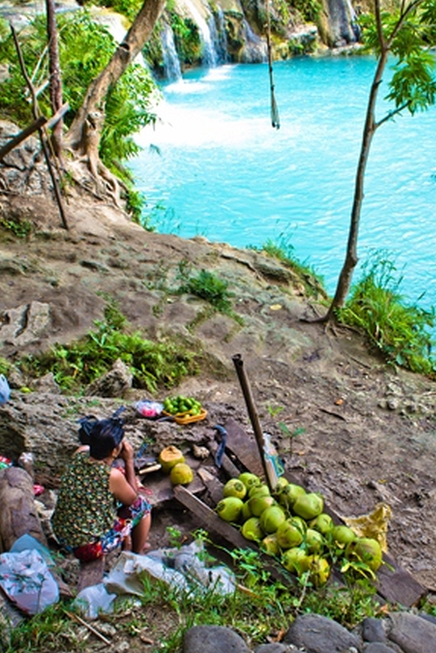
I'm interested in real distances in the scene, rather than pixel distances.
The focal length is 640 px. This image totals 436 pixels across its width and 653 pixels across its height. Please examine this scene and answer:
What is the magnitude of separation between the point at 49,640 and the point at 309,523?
1.50m

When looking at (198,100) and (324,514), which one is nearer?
(324,514)

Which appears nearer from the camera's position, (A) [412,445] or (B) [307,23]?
(A) [412,445]

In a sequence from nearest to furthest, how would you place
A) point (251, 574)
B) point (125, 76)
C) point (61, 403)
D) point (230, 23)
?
point (251, 574)
point (61, 403)
point (125, 76)
point (230, 23)

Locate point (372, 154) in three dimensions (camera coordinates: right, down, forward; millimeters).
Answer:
(3971, -4411, 16304)

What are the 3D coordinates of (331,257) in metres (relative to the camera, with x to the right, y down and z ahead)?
(2.11, -1.28, 11.78)

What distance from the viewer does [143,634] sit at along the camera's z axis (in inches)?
114

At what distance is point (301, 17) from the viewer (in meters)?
25.2

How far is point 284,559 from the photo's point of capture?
10.8 feet

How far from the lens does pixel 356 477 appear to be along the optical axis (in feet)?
15.5

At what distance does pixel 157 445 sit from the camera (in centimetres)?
441

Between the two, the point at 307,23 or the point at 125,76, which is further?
the point at 307,23

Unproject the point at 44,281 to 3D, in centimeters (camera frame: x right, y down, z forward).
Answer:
(-196, -51, 732)

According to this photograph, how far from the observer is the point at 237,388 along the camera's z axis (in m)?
6.05

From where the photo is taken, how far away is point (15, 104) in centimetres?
1029

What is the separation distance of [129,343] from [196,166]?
10.1m

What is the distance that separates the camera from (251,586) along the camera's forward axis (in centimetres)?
316

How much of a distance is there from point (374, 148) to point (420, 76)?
10934 mm

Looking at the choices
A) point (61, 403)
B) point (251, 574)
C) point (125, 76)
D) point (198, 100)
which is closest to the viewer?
point (251, 574)

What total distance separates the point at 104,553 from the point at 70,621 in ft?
2.04

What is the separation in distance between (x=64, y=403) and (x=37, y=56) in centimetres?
849

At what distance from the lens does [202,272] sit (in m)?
7.85

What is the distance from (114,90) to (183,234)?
113 inches
